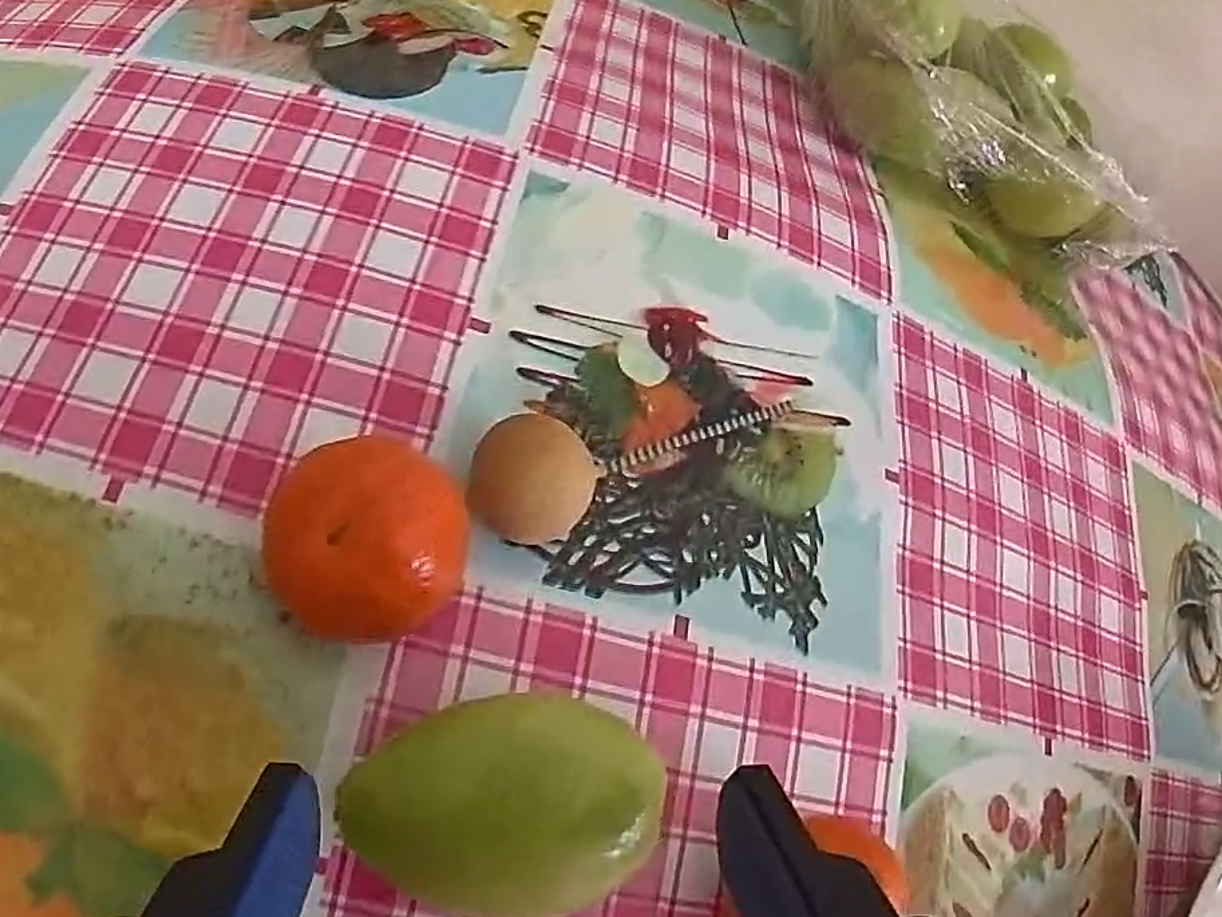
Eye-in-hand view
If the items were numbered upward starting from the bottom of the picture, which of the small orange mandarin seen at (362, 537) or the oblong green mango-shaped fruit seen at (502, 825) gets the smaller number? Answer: The oblong green mango-shaped fruit.
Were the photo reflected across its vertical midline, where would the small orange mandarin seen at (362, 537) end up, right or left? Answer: Right.
